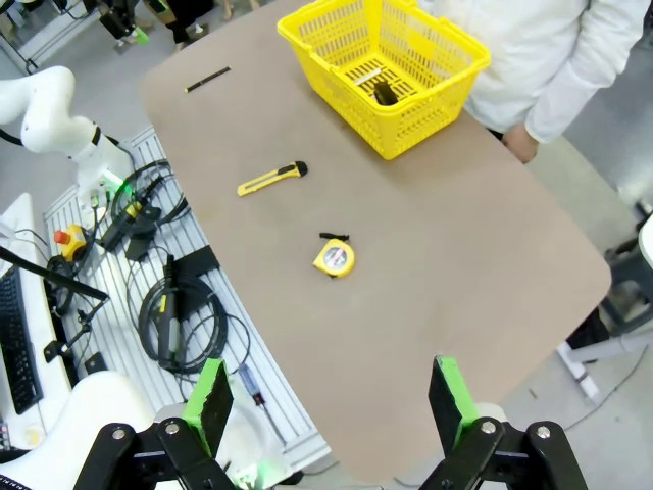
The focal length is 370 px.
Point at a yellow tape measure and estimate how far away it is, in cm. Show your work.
Location: (337, 259)
Endpoints: (320, 251), (354, 260)
Apparent span = √((354 - 320)² + (260 - 251)²) = 35 px
True span ≈ 5.9 cm
Distance = focal length · true span / apparent span = 370 · 5.9 / 35 = 62.4 cm
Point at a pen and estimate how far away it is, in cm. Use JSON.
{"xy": [198, 84], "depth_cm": 86.2}
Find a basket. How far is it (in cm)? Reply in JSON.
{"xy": [352, 45], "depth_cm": 75.4}
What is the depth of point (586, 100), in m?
0.540
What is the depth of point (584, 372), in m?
1.234
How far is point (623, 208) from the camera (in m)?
1.523
